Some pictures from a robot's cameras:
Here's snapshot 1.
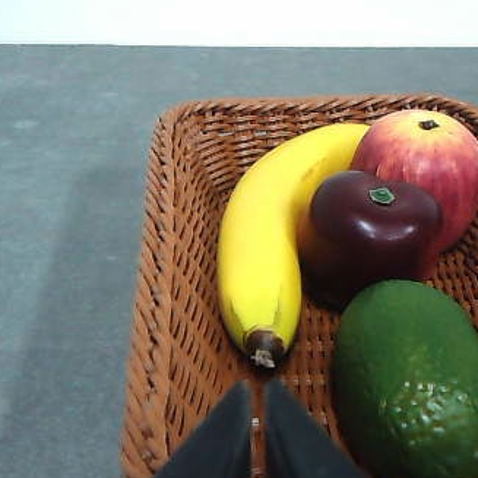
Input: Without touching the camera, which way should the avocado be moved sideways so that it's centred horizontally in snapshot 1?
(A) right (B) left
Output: B
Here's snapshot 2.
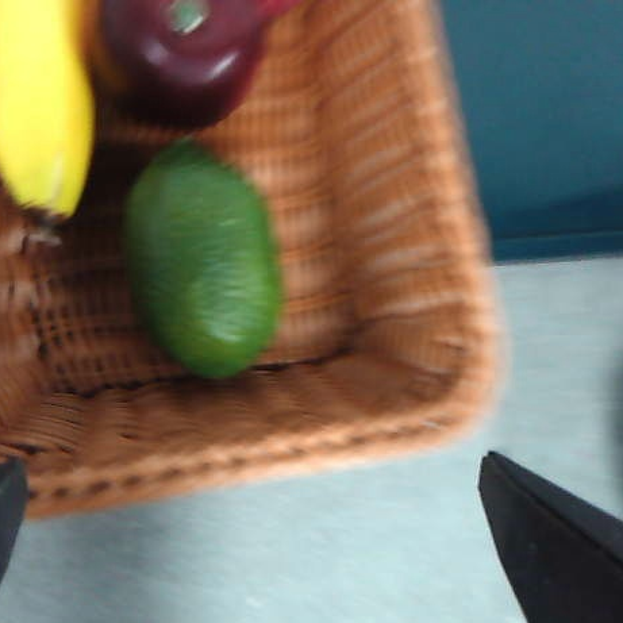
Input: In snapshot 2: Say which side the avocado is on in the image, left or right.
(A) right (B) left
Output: B
